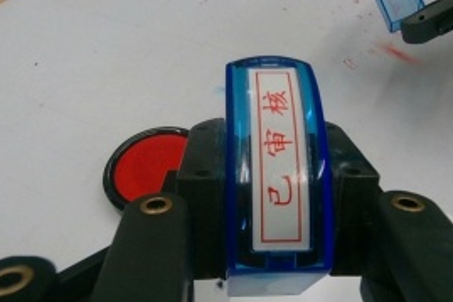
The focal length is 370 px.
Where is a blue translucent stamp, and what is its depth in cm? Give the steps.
Pixel: (280, 196)
Endpoints: (226, 176), (330, 176)
Apparent span = 330 - 226 = 104 px
Actual span ~ 2.5 cm
Depth = focal length * actual span / apparent span = 370 * 2.5 / 104 = 8.9 cm
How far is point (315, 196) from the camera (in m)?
0.086
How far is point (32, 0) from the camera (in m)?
0.369
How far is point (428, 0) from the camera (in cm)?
35.9
